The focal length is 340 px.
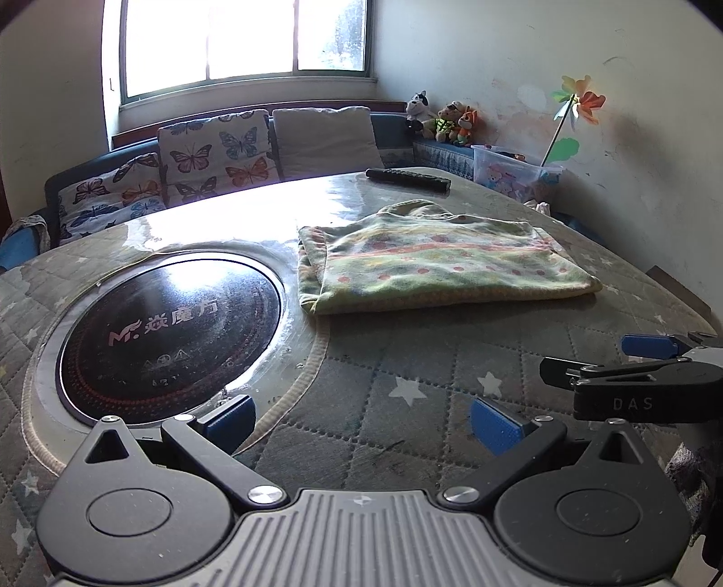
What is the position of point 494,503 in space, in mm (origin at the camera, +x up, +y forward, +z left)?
(-38, 56, -26)

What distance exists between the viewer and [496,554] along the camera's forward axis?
0.039 metres

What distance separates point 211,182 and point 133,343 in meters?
1.530

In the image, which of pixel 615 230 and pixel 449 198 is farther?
pixel 615 230

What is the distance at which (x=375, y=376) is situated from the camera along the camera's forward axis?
0.222 m

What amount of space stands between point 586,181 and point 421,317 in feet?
5.162

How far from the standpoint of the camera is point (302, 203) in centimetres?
49.2

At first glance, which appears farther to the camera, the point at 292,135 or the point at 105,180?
the point at 292,135

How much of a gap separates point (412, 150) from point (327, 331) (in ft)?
6.948

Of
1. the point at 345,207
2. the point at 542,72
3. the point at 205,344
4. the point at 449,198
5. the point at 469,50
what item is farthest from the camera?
the point at 469,50

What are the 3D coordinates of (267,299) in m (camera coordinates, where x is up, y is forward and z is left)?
(0.016, 0.291, 0.087)

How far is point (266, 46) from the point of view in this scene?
76.14 inches

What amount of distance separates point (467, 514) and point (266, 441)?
0.501ft

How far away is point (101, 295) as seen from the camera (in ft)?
0.957

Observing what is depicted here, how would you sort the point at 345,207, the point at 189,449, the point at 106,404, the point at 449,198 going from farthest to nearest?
the point at 449,198
the point at 345,207
the point at 106,404
the point at 189,449

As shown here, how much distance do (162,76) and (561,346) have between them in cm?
286.3

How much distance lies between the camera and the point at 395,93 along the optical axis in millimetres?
2259

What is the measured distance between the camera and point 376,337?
254 millimetres

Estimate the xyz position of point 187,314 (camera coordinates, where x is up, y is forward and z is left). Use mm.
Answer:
(2, 271, 158)

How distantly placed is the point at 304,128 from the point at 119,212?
1.076 meters

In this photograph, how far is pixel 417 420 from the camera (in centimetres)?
19.5

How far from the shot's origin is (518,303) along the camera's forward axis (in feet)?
0.971

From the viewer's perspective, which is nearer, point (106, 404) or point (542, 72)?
point (106, 404)
